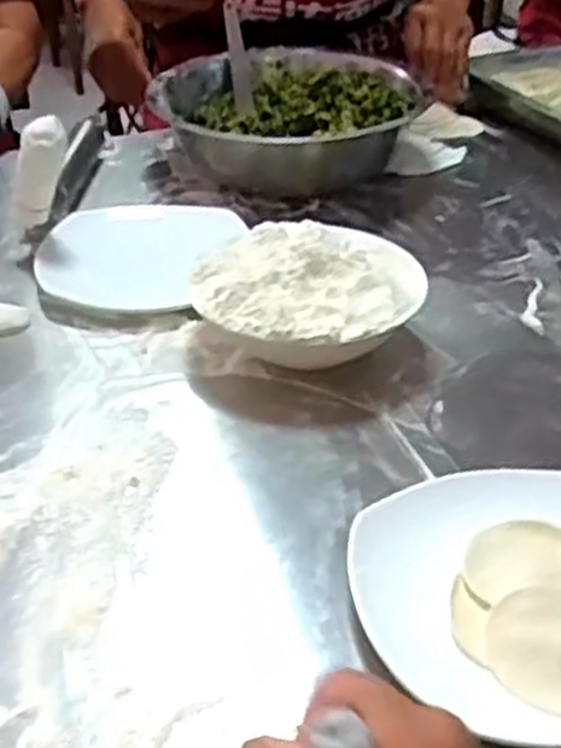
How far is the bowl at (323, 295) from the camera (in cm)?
71.1
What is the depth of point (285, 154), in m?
0.956
